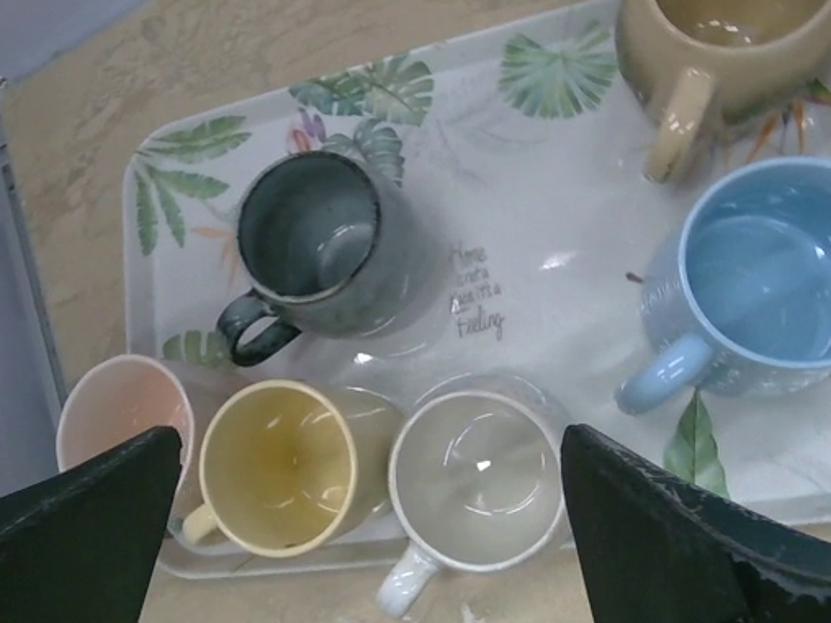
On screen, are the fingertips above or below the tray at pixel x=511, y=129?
below
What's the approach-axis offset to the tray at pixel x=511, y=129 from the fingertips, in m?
0.272m
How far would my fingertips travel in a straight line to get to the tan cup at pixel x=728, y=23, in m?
0.338m
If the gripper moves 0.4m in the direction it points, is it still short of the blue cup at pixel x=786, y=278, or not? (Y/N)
N
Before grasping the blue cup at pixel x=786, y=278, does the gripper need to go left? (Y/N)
N
